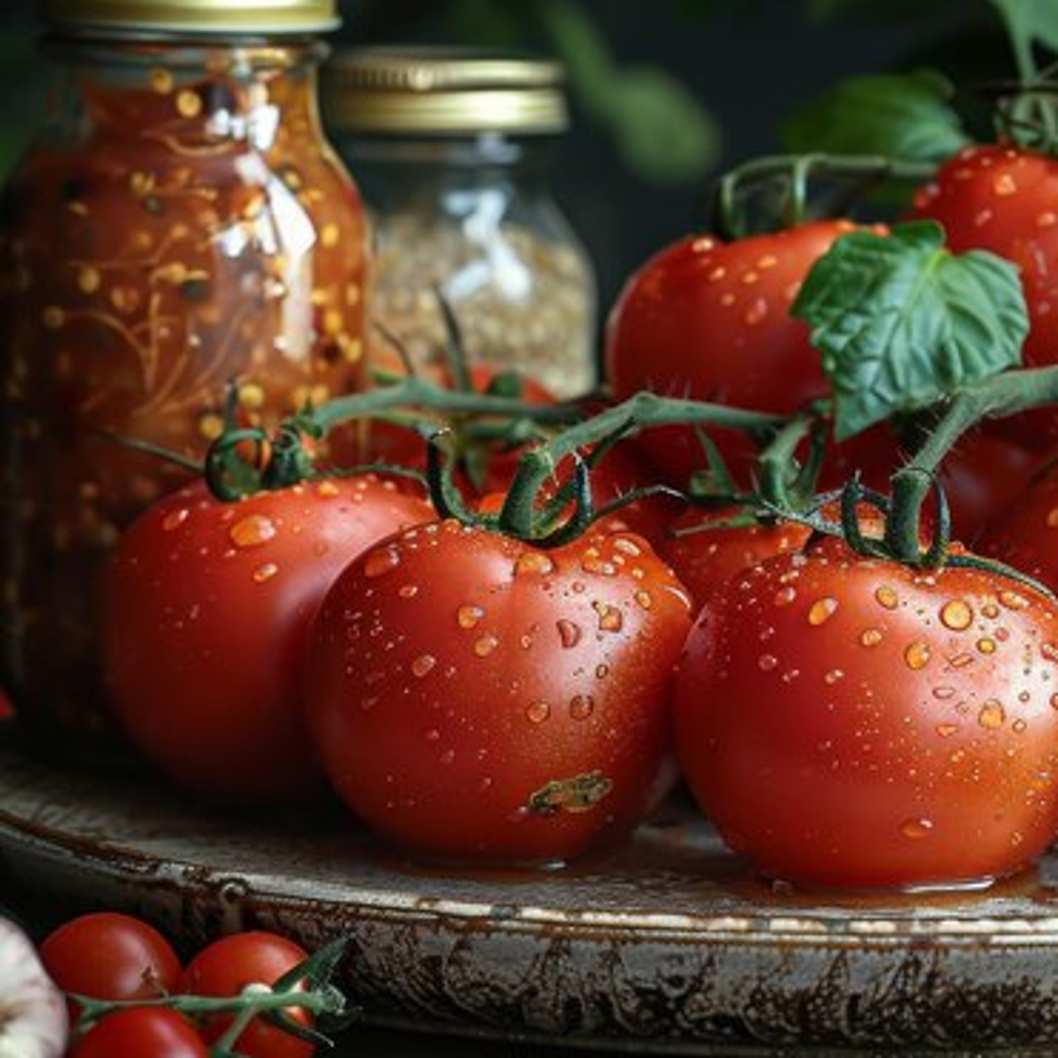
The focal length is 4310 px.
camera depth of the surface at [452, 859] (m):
0.712
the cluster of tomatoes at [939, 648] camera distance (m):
0.678
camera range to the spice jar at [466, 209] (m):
0.985
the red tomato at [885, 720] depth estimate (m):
0.676
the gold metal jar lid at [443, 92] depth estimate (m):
0.959
